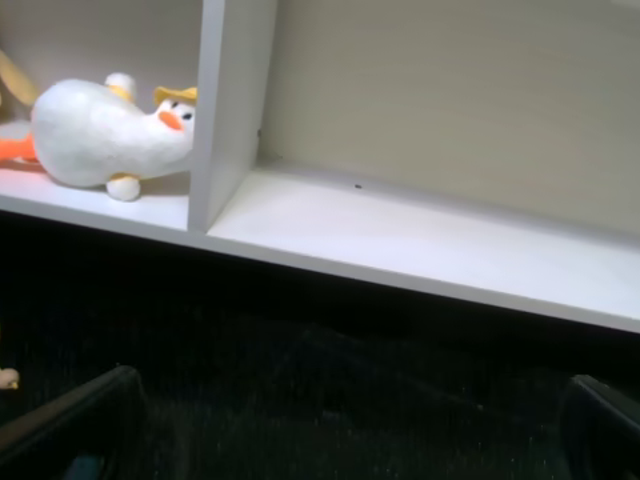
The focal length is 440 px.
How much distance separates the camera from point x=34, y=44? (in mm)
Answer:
It's 425 mm away.
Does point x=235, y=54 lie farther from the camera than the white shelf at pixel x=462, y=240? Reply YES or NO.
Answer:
NO
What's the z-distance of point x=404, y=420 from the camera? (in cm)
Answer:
31.6 cm, roughly.
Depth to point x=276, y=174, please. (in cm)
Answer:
Approximately 43.6 cm.
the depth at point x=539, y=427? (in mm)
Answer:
It's 328 mm away.
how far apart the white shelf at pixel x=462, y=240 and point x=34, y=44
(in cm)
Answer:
Straight line: 43.3 cm.
